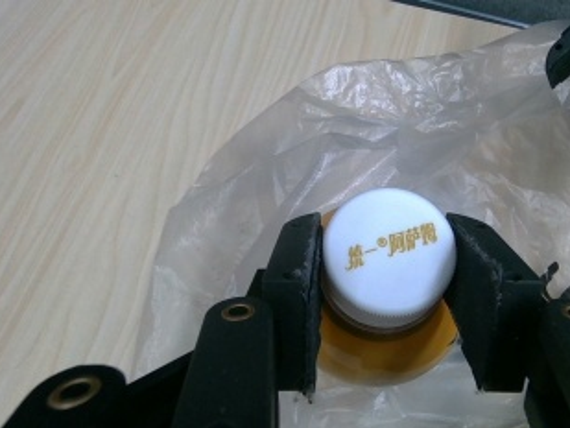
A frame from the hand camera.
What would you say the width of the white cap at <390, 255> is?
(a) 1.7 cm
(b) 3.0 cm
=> b
